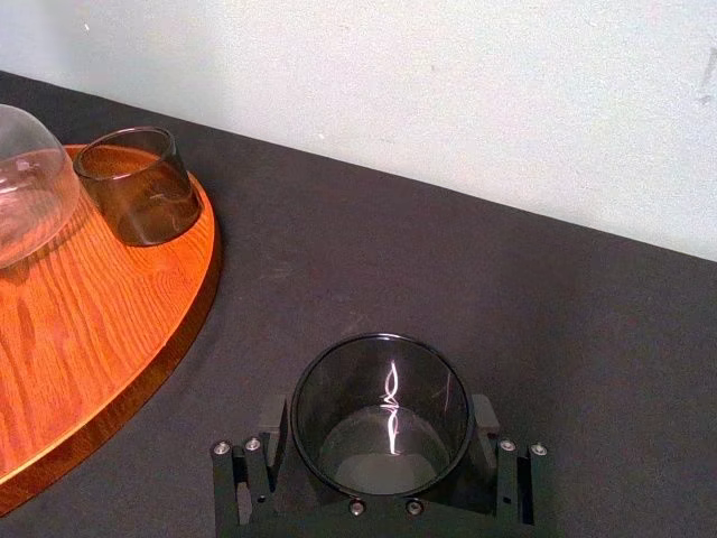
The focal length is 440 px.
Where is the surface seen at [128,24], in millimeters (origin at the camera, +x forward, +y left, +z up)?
(432, 230, 249)

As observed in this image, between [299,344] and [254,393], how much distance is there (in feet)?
0.121

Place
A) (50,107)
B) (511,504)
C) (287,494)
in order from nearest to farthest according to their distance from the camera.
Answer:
(511,504) < (287,494) < (50,107)

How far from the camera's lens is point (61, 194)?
1.034 ft

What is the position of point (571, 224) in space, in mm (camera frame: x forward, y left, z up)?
(307, -147, 36)

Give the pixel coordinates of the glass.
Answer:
[381,416]

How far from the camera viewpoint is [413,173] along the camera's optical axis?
368mm

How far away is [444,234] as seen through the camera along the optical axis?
30.8 centimetres

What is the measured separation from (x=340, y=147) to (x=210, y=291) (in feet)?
0.610

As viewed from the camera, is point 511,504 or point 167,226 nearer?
point 511,504

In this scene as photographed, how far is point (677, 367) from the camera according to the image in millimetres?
225

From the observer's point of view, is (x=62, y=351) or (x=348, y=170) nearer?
(x=62, y=351)

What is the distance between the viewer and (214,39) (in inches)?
15.21

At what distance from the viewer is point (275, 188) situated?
0.362 m

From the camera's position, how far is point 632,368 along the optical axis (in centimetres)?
22.6

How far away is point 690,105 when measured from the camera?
0.243 m

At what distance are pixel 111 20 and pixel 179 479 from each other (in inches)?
18.03

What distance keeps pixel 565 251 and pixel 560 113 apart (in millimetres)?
88
